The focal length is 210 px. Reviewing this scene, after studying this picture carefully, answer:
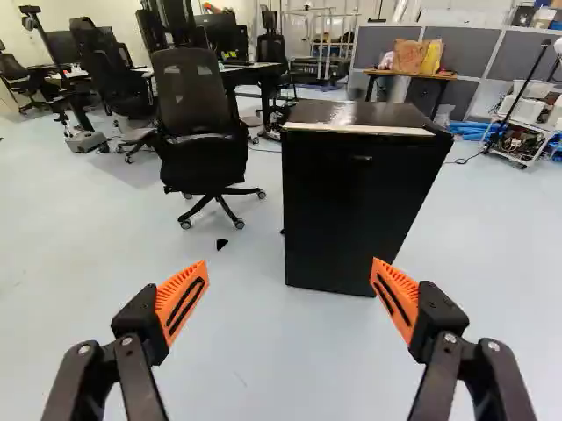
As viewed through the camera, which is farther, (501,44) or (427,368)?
(501,44)

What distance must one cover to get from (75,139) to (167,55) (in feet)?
8.225

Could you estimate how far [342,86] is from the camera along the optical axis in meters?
5.505

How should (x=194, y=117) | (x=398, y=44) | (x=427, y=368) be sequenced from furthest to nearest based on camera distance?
1. (x=398, y=44)
2. (x=194, y=117)
3. (x=427, y=368)

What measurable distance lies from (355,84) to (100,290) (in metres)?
3.865

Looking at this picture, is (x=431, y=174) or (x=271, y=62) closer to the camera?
(x=431, y=174)

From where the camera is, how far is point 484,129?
8.456 ft

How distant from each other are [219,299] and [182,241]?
1.715ft

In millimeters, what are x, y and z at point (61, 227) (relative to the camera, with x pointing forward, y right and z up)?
(1449, -1642, -52)

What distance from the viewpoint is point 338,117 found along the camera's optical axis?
0.667 meters

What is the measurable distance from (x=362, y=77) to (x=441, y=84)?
3.554ft

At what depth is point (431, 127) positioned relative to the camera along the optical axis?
592mm

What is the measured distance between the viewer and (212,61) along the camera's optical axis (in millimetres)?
1073

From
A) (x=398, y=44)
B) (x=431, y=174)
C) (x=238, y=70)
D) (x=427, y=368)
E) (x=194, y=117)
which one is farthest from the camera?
(x=398, y=44)

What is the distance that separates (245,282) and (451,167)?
2288 mm

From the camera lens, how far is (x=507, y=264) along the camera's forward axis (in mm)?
1185

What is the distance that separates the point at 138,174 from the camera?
2.042m

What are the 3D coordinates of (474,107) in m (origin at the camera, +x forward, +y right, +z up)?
(2.648, 2.391, 1.469)

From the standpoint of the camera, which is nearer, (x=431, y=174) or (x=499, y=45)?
(x=431, y=174)

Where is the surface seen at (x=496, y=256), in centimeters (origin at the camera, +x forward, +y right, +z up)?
(122.9, 123.7, -21.7)

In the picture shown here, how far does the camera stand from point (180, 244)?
1.320 metres

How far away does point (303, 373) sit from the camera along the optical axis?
2.646ft

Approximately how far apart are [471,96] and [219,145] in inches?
127.58
